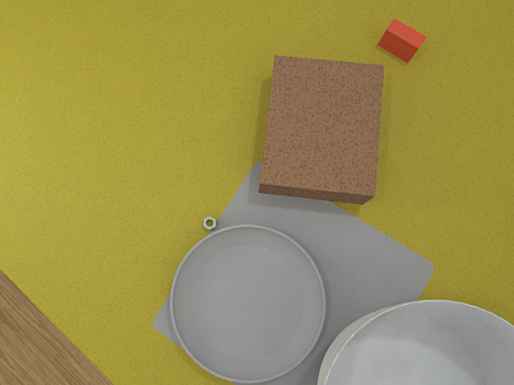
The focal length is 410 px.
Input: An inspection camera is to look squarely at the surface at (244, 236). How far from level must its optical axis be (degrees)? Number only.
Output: 52
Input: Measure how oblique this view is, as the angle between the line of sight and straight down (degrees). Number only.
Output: 13
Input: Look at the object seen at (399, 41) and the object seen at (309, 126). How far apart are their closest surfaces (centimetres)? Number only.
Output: 5.7
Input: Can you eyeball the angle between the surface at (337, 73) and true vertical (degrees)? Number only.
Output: 90
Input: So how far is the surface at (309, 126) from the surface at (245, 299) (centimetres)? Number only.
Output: 23.6
